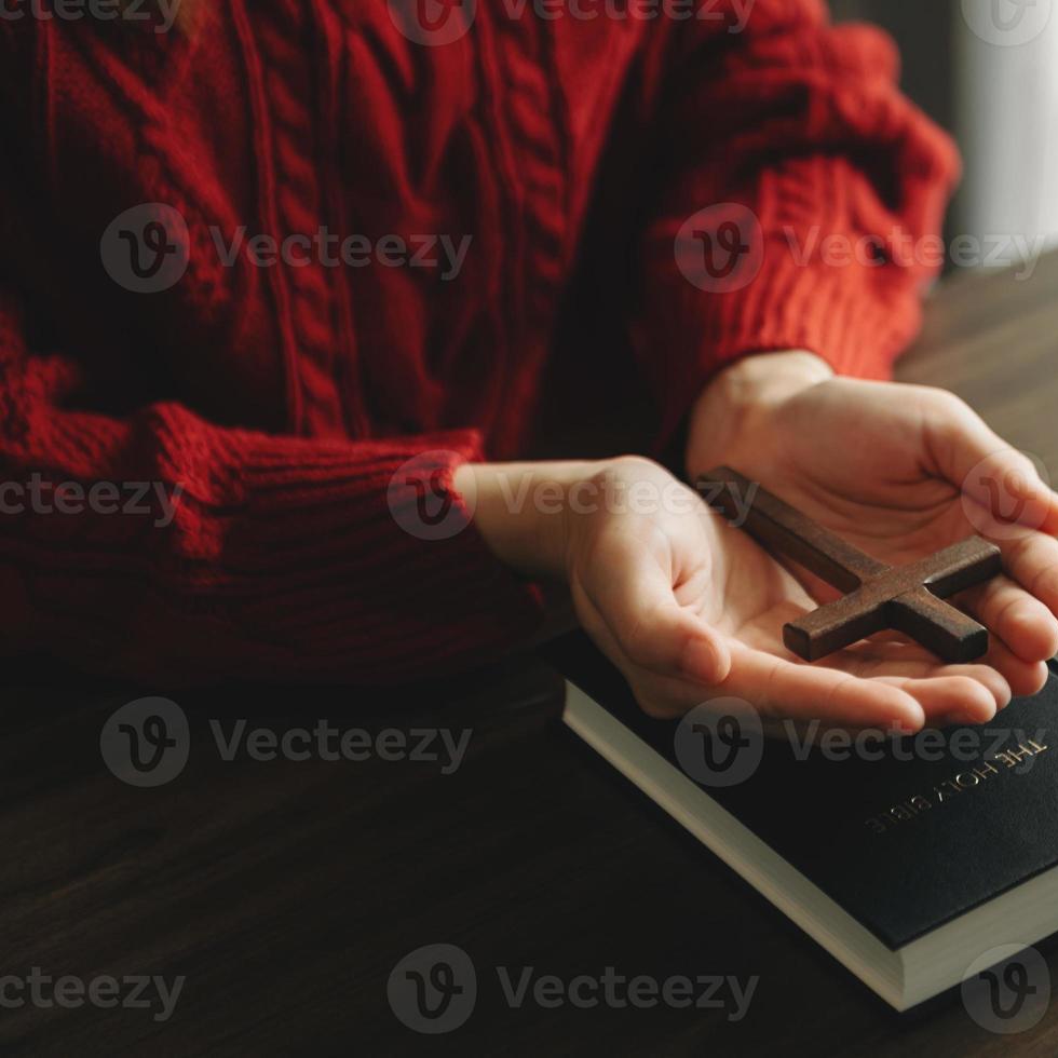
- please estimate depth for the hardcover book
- I'd estimate 70.4 cm.
